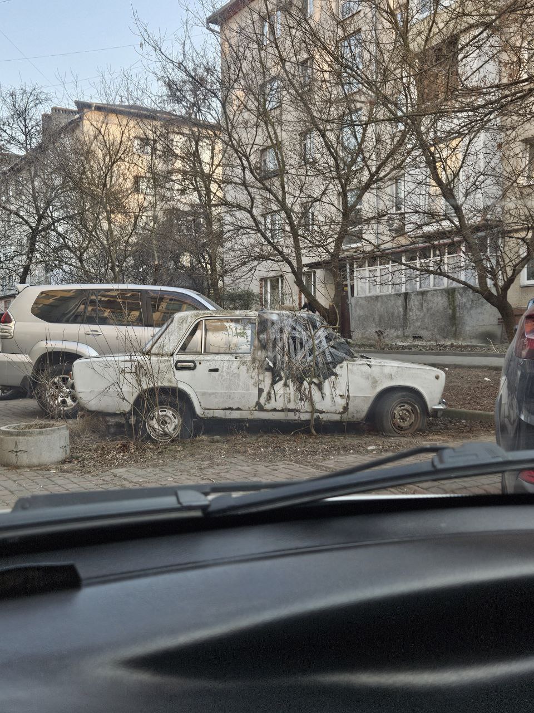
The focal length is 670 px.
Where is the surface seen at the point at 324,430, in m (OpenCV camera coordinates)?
(0.63, 0.83, 7.47)

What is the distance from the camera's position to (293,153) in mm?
12312

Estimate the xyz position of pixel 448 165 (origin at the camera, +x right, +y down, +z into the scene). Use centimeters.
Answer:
(273, -288, 1013)

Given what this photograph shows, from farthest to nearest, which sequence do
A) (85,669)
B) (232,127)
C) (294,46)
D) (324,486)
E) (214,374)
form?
(232,127) > (294,46) > (214,374) > (324,486) > (85,669)

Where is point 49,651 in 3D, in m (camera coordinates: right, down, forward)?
(-0.37, 0.49, 1.13)

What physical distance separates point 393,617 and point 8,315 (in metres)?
10.4

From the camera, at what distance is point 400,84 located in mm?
7977

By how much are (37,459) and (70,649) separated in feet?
14.7

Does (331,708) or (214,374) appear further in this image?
(214,374)

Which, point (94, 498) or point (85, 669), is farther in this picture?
point (94, 498)

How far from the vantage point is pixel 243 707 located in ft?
3.65

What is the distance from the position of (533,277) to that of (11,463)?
20.2 m

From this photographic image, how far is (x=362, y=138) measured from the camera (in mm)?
10531

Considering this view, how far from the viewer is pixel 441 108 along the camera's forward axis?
292 inches

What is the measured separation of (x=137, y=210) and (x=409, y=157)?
1190cm

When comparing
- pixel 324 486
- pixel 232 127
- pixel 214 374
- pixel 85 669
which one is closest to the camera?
pixel 85 669

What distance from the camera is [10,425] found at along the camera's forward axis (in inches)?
225

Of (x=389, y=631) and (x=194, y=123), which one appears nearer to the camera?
(x=389, y=631)

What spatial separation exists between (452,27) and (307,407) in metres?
4.61

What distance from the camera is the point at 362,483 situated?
58.0 inches

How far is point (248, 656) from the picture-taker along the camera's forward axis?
1165mm

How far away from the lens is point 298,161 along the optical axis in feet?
39.9

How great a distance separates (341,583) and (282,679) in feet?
0.67
